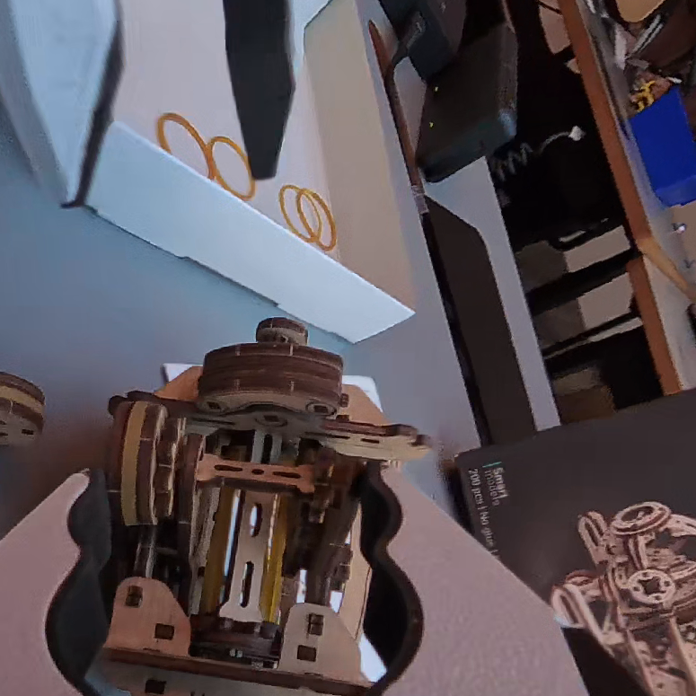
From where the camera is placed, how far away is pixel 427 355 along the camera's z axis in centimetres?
42.8

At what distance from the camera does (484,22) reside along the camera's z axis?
7.291 feet

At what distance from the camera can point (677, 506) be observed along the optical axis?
0.346 meters

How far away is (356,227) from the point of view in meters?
0.374

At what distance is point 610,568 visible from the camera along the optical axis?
0.345m

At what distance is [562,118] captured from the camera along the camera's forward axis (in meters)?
1.879

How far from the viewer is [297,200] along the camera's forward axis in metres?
0.361
